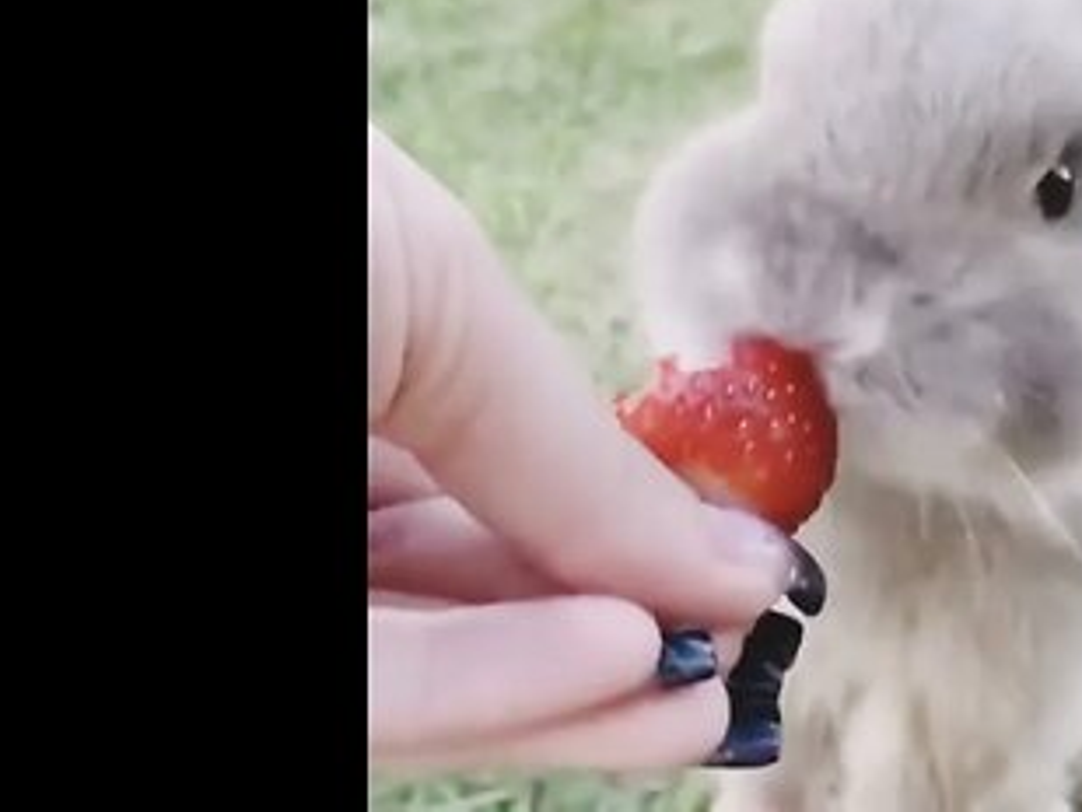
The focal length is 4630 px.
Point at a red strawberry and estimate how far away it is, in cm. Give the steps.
Pixel: (744, 428)
Endpoints: (621, 397), (831, 463)
Apparent span = √((831 - 621)² + (463 - 397)²) = 220 px
Real span ≈ 2.7 cm
Depth = focal length · real span / apparent span = 4630 · 2.7 / 220 = 56.8 cm
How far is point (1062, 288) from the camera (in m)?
0.57
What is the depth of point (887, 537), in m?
0.58
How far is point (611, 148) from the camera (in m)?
0.58
